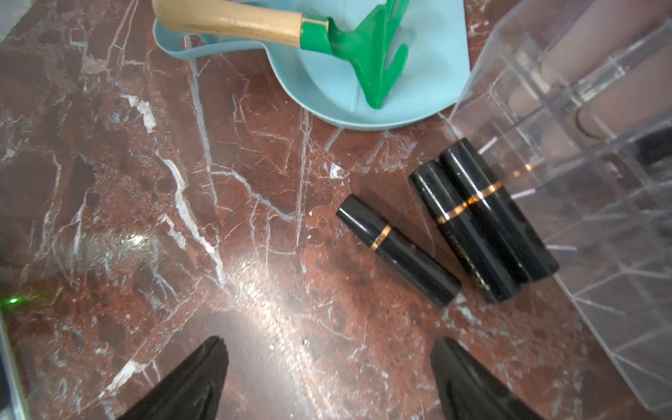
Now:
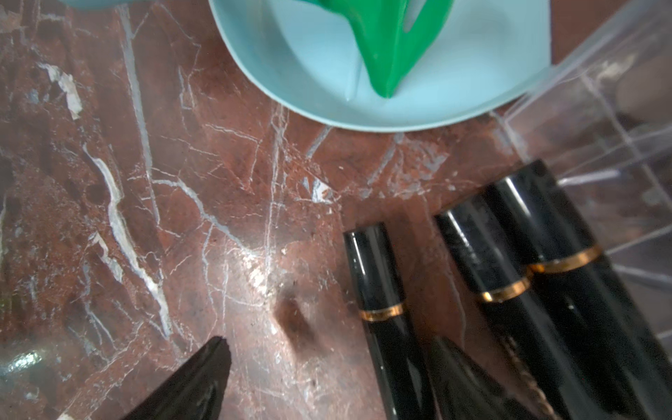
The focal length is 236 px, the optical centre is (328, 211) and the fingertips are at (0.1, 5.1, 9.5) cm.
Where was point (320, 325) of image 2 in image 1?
[337, 261]
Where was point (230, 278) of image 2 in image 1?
[271, 236]
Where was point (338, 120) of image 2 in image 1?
[346, 121]
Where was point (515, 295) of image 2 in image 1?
[457, 215]
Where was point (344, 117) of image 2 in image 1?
[350, 120]
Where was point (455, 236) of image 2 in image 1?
[421, 185]
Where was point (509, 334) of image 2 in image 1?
[456, 240]
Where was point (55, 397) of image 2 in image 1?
[123, 347]
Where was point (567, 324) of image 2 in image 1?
[488, 230]
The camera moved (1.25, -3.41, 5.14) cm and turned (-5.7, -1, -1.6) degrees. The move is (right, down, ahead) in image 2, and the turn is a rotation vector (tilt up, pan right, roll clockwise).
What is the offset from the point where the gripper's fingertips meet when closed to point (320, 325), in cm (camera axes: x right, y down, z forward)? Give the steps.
Same point in image 1: (337, 261)
Lens distortion: small
With the camera's turn undone = (337, 261) rotated by (5.7, 1, 1.6) degrees = (340, 237)
Parallax in y = 237 - 325 = -88 px
Pixels from centre = 237 - 211 = 26 px
Depth = (focal length * move down - pixels from centre * move ahead) / parallax = (236 * (-3.41) - 26 * 5.14) / (-88) = (-804.76 - 133.64) / (-88) = -938.4 / (-88) = 10.7 cm
Right of the camera ~ -0.4 cm
Down from the camera ~ 4.8 cm
From the fingertips = (right, down, depth) - fingertips = (-0.4, 4.8, 10.7) - (0.1, 5.1, 9.5) = (-0.5, -0.3, 1.2) cm
Would closing now pinch that exact spot? maybe
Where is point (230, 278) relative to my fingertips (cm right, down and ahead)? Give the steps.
Same point in image 1: (271, 236)
Lens distortion: small
With the camera's turn undone = (271, 236) rotated by (5.7, 1, 1.6) degrees = (275, 211)
Parallax in y = 211 - 278 = -67 px
Pixels from centre = 211 - 211 = 0 px
Depth = (focal length * move down - pixels from centre * move ahead) / parallax = (236 * (-3.41) - 0 * 5.14) / (-67) = (-804.76 - 0) / (-67) = -804.76 / (-67) = 12.0 cm
Right of the camera ~ -5.0 cm
Down from the camera ~ 3.1 cm
From the fingertips = (right, down, depth) - fingertips = (-5.0, 3.1, 12.0) - (0.1, 5.1, 9.5) = (-5.1, -2.0, 2.5) cm
Would closing now pinch that exact spot? no
